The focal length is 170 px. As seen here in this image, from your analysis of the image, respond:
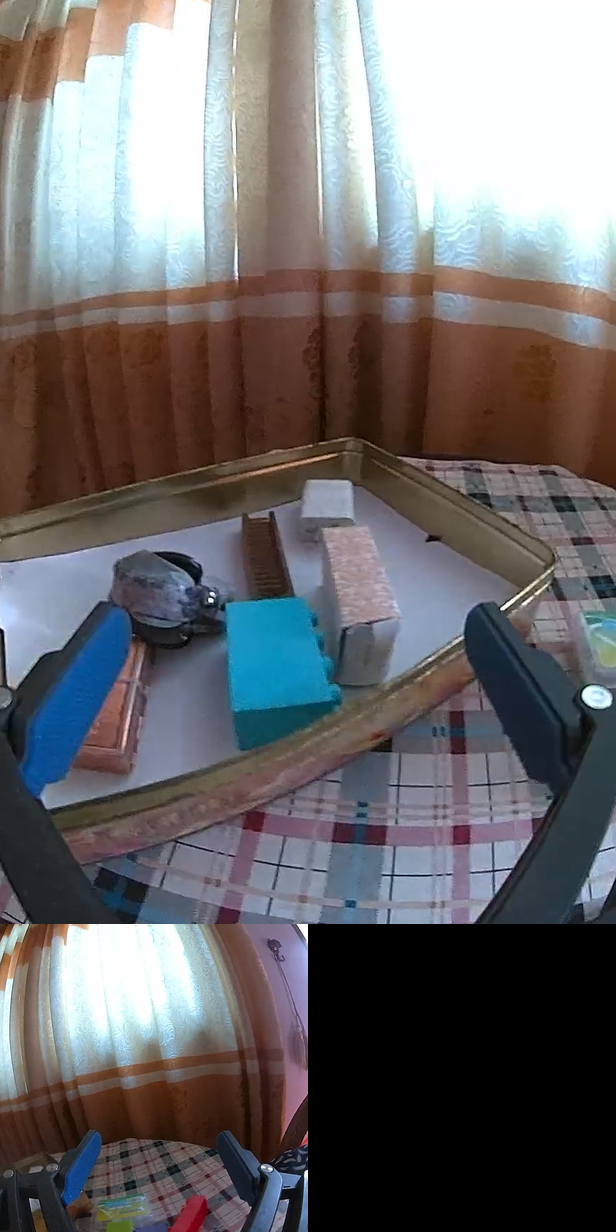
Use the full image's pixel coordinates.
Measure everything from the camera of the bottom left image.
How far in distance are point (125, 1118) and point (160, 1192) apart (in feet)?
1.158

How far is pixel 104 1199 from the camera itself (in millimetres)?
225

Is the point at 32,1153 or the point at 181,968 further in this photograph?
the point at 32,1153

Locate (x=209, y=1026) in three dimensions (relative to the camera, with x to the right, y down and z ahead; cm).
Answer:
(17.0, -15.9, 49.5)

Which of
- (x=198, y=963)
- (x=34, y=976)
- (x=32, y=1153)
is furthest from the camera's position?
(x=32, y=1153)

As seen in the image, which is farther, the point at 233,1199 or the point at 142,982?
the point at 142,982

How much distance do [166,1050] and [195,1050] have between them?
108 millimetres

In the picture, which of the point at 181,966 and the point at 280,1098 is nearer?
the point at 280,1098

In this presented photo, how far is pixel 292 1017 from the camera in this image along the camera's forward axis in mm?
470

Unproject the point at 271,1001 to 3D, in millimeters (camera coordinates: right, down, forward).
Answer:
(305, -208, 339)

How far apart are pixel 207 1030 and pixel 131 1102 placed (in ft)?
1.066

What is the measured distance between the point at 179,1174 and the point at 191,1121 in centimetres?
23.4

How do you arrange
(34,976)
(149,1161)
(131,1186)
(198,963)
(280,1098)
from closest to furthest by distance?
1. (131,1186)
2. (149,1161)
3. (280,1098)
4. (198,963)
5. (34,976)

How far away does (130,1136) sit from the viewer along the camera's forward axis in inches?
21.75

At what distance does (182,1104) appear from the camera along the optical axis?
0.470 metres

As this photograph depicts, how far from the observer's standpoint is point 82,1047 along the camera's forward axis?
1.695ft

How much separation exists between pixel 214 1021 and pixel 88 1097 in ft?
1.492

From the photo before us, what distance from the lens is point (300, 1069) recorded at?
0.478 metres

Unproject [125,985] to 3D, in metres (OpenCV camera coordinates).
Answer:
(-0.093, -0.295, 0.486)

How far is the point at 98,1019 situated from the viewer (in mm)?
539

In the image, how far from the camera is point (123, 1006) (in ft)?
1.627

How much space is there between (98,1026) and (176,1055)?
0.286 metres

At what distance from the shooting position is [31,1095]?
0.542m
